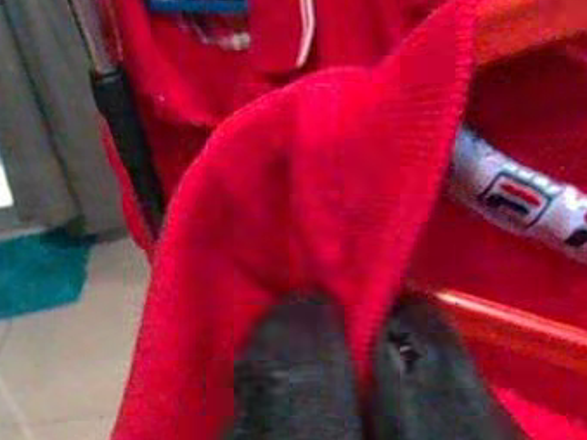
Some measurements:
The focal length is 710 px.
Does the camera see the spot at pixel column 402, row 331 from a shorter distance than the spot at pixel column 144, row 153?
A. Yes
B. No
A. Yes

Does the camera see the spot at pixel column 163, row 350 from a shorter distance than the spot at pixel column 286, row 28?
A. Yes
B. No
A. Yes

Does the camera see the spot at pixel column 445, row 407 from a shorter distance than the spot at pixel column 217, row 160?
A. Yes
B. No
A. Yes

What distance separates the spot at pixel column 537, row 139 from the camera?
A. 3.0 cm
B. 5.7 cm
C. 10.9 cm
C. 10.9 cm

